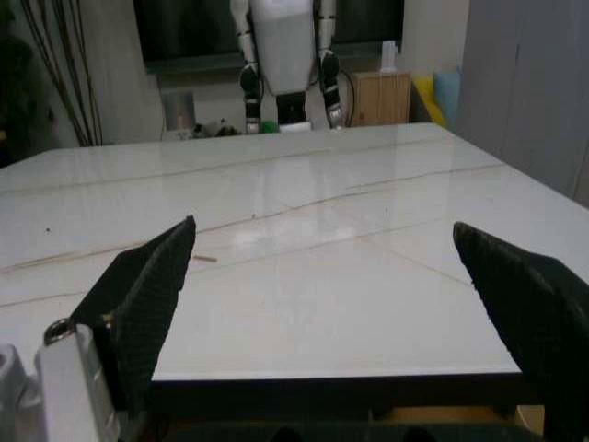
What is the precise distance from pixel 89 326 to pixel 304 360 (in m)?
0.200

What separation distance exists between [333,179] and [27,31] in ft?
9.421

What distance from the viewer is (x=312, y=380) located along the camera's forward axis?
0.767ft

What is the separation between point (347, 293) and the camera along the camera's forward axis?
1.008 feet

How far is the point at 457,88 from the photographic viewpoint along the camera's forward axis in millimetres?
2065

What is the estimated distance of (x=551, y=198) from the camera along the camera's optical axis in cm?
44.8

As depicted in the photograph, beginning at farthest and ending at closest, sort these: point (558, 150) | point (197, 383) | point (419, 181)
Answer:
point (558, 150), point (419, 181), point (197, 383)

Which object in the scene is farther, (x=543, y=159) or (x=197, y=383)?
(x=543, y=159)

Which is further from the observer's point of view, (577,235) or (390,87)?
(390,87)

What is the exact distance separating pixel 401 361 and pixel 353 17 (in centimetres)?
231.2

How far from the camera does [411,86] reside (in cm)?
229.0

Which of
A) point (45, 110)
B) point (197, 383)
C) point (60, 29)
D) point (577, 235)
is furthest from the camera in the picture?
point (45, 110)

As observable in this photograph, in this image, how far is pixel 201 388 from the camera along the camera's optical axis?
0.241 metres

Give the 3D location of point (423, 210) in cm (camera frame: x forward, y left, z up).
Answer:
(44.7, -19.8, 1.3)

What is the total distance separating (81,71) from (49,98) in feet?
1.213

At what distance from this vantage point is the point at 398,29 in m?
2.196

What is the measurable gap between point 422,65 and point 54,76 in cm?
275.5

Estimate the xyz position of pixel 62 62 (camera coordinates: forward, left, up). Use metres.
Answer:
(2.268, 1.777, 0.924)

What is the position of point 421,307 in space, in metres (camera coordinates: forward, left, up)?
(0.284, -0.125, -0.061)

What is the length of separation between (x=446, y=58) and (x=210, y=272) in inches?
101.06

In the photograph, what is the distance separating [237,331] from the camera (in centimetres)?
27.5

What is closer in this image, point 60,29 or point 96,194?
point 96,194

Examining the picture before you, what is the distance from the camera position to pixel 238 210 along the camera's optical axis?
0.490 m
